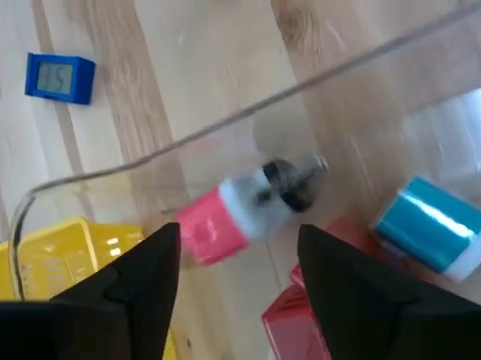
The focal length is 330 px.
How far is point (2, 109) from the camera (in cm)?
31.5
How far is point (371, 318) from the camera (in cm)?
6.6
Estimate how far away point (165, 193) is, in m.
0.23
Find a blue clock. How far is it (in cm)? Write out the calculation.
Position in the image: (59, 74)
Endpoints: (56, 100), (62, 56)
Size in pixels = √((62 − 56)² + (100 − 56)²) = 44 px
Physical size ≈ 3.5 cm
Depth = focal length × physical size / size in pixels = 330 × 3.5 / 44 = 26.2 cm
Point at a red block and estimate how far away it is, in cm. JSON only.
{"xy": [293, 329], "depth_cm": 13.6}
